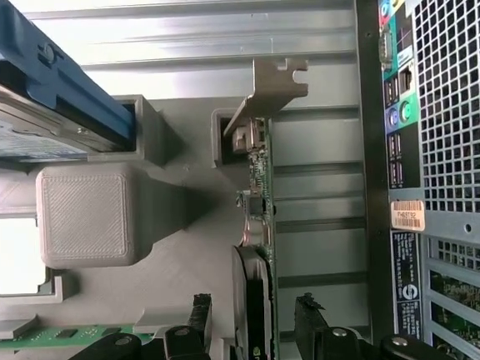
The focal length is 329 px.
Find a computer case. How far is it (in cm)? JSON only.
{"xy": [458, 124], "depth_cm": 15.3}
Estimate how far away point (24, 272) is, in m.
0.212
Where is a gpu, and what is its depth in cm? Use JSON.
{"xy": [256, 350], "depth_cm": 15.4}
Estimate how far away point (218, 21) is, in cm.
23.4
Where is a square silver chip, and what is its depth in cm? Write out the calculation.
Position in the image: (8, 253)
Edges: (11, 218), (14, 294)
Apparent span = √((14 − 11)² + (294 − 218)²) = 76 px
Real span ≈ 5.0 cm
Distance from the camera = focal length × real span / apparent span = 329 × 5.0 / 76 = 21.6 cm
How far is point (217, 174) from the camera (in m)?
0.230
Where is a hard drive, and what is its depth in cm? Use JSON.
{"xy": [17, 124], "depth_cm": 12.5}
